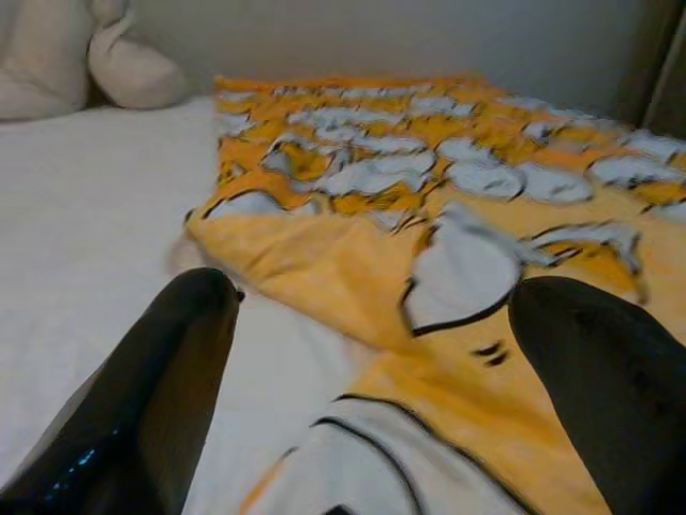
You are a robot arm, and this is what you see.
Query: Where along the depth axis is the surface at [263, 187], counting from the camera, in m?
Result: 0.534 m
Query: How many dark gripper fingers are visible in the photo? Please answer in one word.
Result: Two
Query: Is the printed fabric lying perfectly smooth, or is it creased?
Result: The printed fabric is creased, with visible folds and wrinkles.
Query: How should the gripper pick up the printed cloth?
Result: The gripper should pinch an edge or a raised fold of the cloth gently and lift it slowly to avoid snagging the fabric.
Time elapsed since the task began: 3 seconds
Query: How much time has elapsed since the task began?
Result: The elapsed time since the task began is 3 seconds.
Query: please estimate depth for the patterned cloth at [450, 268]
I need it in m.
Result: 0.320 m
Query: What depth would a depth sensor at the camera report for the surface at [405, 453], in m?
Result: 0.247 m
